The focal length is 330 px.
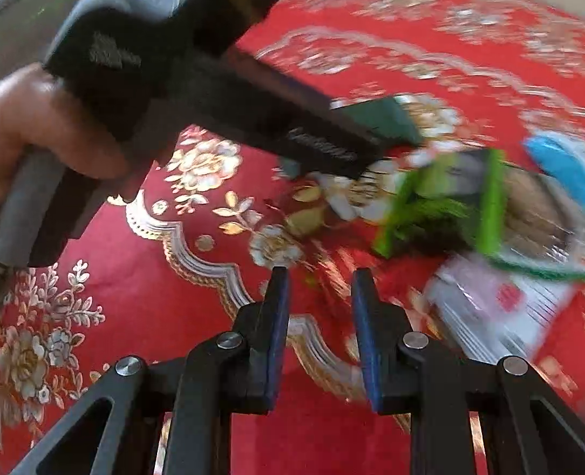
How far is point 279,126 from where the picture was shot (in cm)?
10.2

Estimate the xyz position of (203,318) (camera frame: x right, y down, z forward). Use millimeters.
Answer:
(-46, 42, 165)

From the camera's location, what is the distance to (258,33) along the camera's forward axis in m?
0.34

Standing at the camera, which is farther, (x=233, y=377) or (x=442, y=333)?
(x=442, y=333)

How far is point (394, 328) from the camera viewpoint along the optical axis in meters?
0.08

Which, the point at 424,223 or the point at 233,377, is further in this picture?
the point at 424,223

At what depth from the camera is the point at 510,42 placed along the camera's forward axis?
0.825ft

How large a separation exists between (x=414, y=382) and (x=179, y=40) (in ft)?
0.34

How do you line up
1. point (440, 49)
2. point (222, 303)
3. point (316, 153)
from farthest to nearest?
point (440, 49)
point (222, 303)
point (316, 153)

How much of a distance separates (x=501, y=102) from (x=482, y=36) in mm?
128

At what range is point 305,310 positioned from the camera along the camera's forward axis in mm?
157

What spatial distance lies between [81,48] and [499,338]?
171 mm

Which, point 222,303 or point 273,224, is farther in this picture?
point 273,224

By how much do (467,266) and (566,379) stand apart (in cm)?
8.0

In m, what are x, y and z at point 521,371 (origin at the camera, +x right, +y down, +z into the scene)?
(0.051, 0.033, 0.058)

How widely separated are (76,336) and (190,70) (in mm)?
178

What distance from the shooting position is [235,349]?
78 millimetres

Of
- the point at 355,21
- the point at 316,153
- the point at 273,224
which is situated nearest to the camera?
the point at 316,153

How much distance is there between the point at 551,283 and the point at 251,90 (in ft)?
0.48

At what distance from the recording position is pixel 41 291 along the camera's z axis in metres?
0.20

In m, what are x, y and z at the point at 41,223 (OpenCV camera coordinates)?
(-0.108, -0.002, 0.113)

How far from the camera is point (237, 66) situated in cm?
8.7

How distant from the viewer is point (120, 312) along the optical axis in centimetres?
17.6
